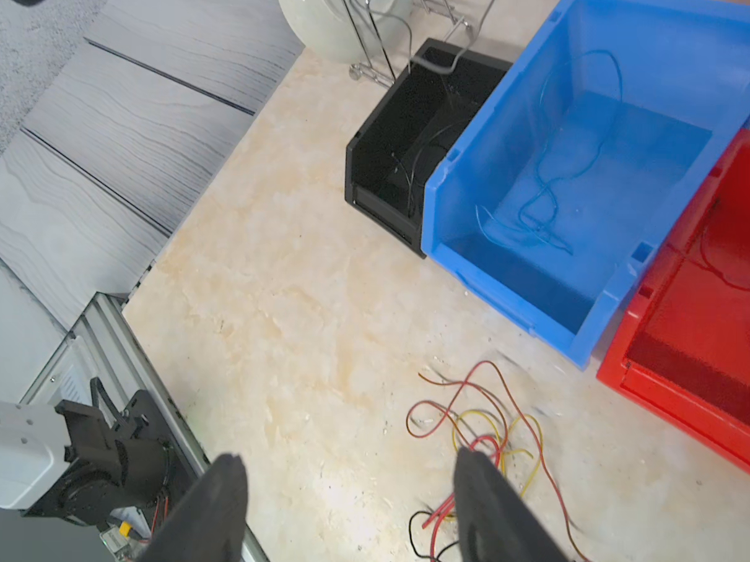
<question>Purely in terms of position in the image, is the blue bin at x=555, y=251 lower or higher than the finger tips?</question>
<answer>higher</answer>
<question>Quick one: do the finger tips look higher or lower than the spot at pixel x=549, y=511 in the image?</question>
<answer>higher</answer>
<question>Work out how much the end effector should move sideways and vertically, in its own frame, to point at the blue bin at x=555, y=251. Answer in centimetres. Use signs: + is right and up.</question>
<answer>(17.9, -9.9)</answer>
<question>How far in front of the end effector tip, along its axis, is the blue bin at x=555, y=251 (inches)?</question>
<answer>10.2</answer>
